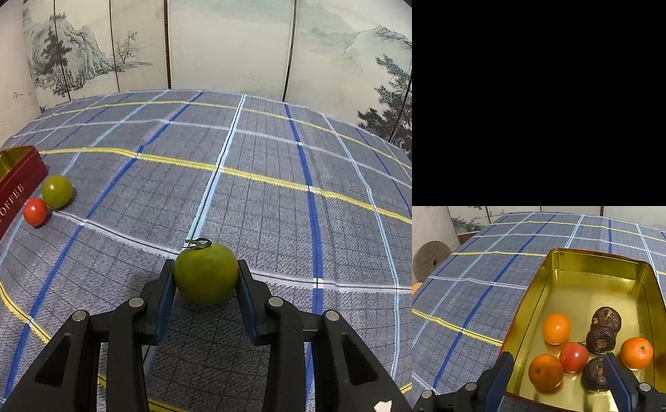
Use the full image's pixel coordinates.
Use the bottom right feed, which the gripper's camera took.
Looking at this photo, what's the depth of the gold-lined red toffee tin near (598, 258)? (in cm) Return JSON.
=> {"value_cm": 25.0}
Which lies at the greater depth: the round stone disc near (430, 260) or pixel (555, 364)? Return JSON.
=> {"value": "round stone disc near (430, 260)"}
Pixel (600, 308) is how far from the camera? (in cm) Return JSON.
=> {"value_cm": 20.2}
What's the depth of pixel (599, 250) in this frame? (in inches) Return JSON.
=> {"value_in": 13.4}
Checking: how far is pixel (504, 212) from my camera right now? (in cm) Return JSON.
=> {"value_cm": 114.5}
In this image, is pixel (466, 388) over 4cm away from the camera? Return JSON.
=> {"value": true}
